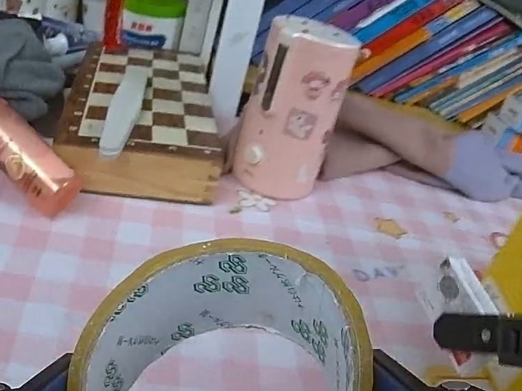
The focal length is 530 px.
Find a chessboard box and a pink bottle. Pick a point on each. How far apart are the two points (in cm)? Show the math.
Chessboard box: at (170, 159), depth ≈ 42.8 cm
Pink bottle: at (299, 92), depth ≈ 43.5 cm
Offset across the image ≈ 12.3 cm
Depth offset = 43.5 - 42.8 = 0.7 cm
Straight-line distance = sqrt(offset across the image^2 + depth offset^2) = sqrt(12.3^2 + 0.7^2) = 12.3 cm
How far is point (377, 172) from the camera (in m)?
0.602
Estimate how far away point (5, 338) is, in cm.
30.0
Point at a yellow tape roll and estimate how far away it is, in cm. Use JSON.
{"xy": [236, 282], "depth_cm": 15.2}
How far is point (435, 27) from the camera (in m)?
0.644
